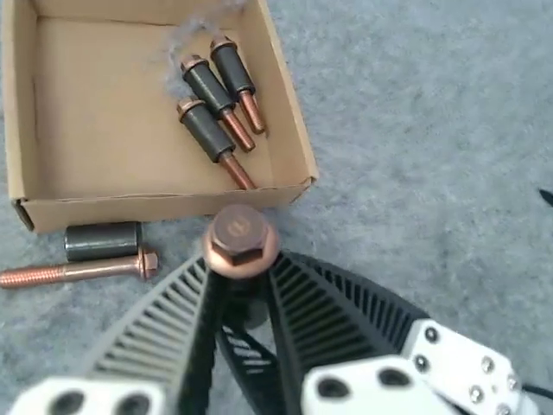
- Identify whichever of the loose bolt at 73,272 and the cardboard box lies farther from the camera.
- The cardboard box, I'd say.
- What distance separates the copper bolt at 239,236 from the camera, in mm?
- Roughly 113 millimeters from the viewpoint.
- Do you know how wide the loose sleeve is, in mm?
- That'd be about 18 millimeters.
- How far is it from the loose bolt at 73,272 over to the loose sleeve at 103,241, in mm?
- 23 millimeters
